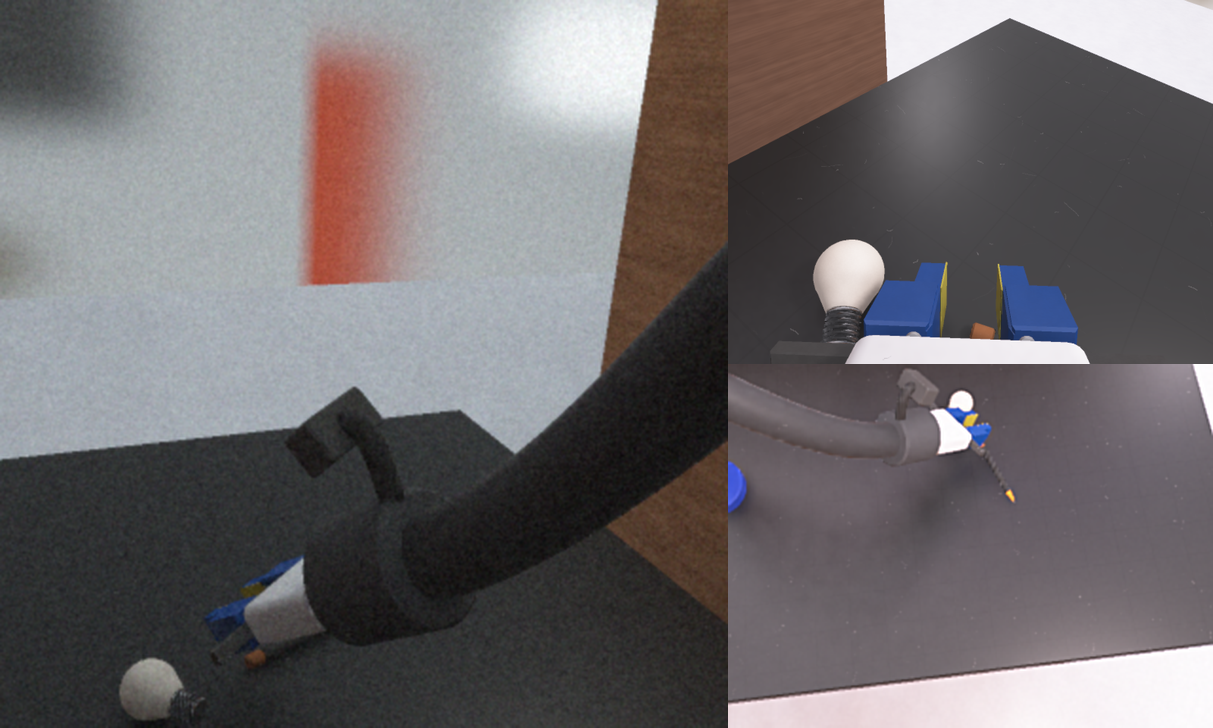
Q1. More than 380 mm between the camera and the bulb @ (847, 287)?
A1. no

Q2. distance camera the surface at (1126, 120)
Answer in millimeters. Use a full sentence.
A2. The surface at (1126, 120) lies at roughly 353 mm from the camera.

Q3. The surface at (1151, 317) is how far from the camera? Answer in millimeters. Use a full sentence.
A3. The distance between the lens and the surface at (1151, 317) is 214 mm.

